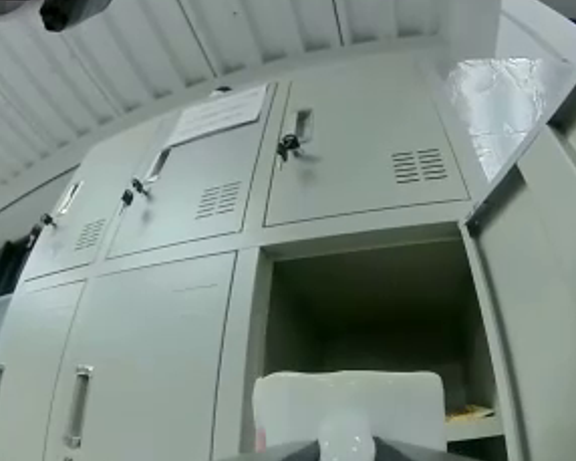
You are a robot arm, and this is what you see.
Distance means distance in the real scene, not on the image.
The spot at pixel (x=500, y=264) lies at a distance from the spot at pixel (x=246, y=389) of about 28.5 cm.
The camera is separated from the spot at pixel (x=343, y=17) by 145.8 cm.
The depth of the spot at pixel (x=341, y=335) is 67.1 cm.
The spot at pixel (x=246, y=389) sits 28.0 cm from the camera.
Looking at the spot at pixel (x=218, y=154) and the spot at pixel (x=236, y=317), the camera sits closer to the spot at pixel (x=236, y=317).
